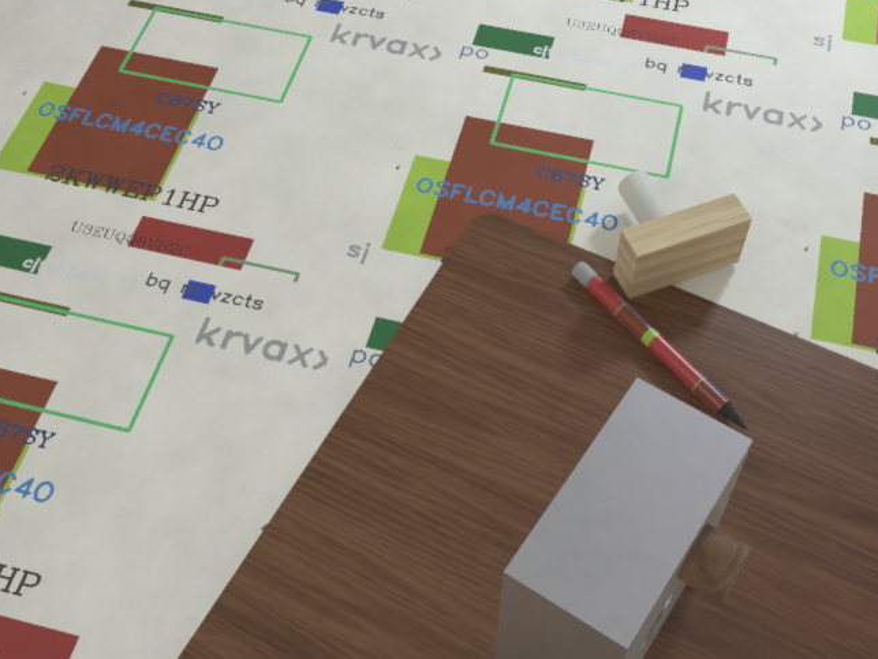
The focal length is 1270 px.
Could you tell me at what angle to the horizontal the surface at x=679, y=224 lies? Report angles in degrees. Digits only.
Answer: 0
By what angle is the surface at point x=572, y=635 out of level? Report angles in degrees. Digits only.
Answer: 90
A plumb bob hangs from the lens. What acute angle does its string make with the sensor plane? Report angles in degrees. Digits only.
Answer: 56
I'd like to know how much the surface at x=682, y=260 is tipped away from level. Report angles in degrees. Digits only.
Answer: 90
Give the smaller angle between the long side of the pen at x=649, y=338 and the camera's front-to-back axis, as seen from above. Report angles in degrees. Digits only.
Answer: 38
